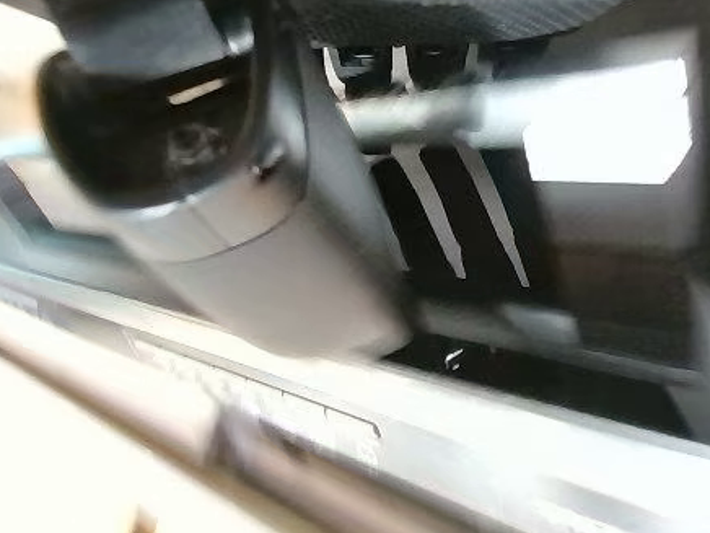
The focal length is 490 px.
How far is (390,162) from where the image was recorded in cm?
11.5

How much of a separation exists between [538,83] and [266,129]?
68 mm

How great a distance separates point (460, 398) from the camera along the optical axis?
0.094 m

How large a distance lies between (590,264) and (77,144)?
0.285 ft

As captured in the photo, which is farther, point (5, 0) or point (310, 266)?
point (310, 266)

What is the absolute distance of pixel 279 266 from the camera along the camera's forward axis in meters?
0.078

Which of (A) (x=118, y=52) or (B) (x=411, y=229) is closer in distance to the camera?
(A) (x=118, y=52)

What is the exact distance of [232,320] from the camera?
3.12 inches

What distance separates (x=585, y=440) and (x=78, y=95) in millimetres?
93

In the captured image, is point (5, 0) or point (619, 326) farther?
point (619, 326)

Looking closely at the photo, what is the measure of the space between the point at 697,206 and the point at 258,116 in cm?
15.2

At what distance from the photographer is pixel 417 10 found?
78mm

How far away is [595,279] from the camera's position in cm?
9.0

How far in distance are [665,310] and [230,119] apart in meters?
0.078

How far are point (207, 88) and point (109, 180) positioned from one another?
0.018 metres

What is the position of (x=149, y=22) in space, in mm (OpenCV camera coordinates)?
(-27, -32, 67)

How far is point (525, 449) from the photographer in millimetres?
88

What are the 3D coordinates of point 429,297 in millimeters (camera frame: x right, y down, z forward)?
(15, 6, 99)

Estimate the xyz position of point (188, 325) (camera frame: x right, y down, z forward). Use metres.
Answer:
(-0.047, 0.017, 0.147)

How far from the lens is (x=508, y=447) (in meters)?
0.089

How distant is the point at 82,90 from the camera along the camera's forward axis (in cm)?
7.0
